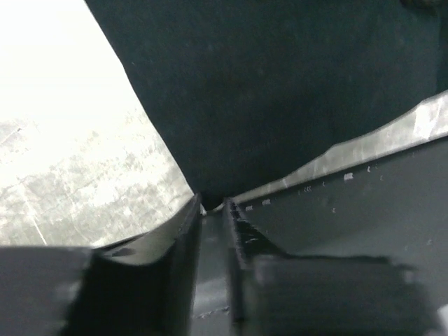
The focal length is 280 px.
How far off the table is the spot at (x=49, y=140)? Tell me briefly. It's 0.0 in up.
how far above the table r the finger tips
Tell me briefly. The drop is 0.7 in.
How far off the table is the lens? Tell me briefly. It's 6.2 in up.
